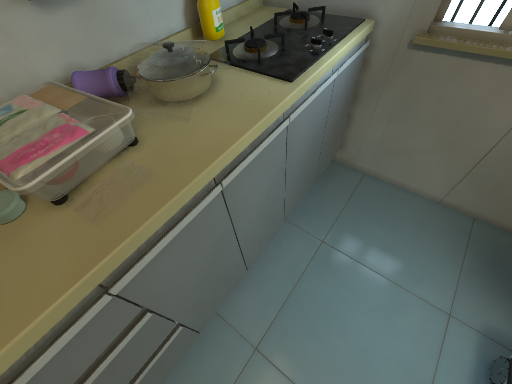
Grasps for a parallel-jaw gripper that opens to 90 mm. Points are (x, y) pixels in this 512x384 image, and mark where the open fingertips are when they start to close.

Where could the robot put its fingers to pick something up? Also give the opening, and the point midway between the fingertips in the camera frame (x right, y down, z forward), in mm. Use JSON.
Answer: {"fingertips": [[48, 208], [72, 190]], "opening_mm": 52, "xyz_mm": [-404, 16, 479]}

